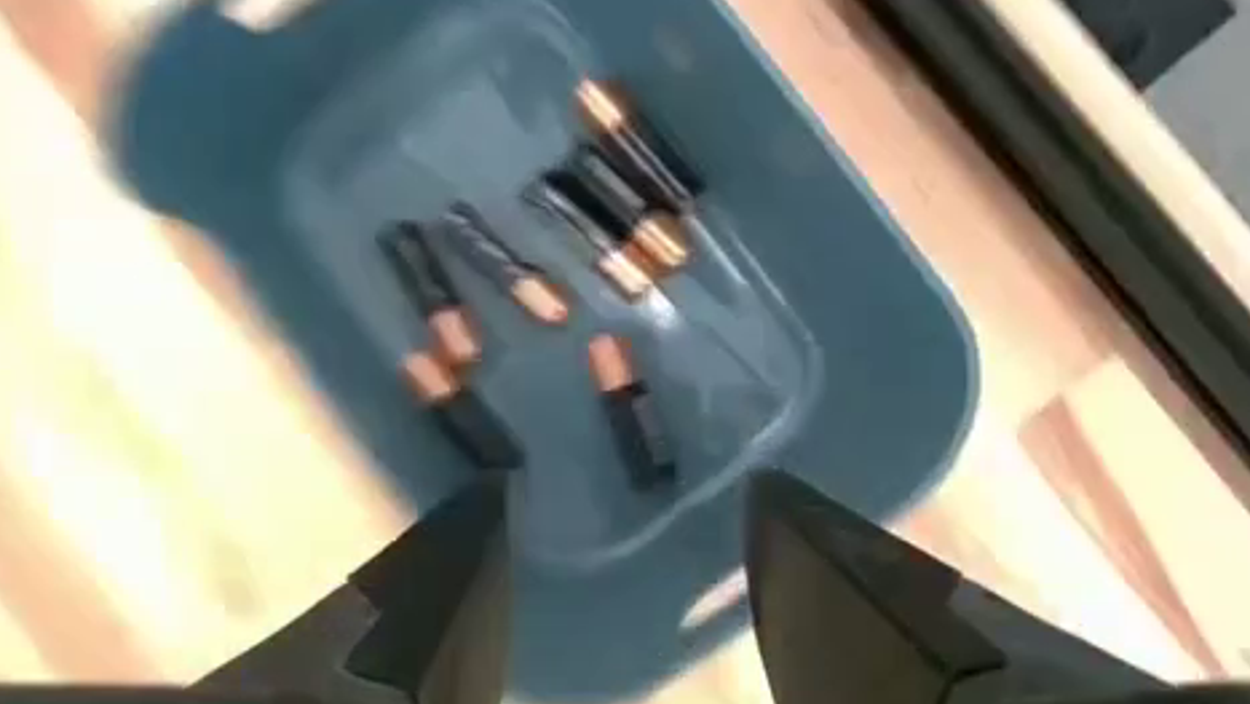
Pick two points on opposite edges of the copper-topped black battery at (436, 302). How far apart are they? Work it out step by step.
Actual span: about 5.1 cm
Endpoints: (394, 223), (469, 362)
Apparent span = sqrt((469 - 394)^2 + (362 - 223)^2) = 158 px
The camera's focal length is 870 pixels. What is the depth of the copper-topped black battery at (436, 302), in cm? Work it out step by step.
Distance from the camera = focal length * actual span / apparent span = 870 * 5.1 / 158 = 28.1 cm
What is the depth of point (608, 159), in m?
0.26
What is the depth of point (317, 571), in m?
0.29
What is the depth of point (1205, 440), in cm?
25.6
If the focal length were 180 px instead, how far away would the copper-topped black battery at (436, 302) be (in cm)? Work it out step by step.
Distance from the camera = focal length * actual span / apparent span = 180 * 5.1 / 158 = 5.8 cm
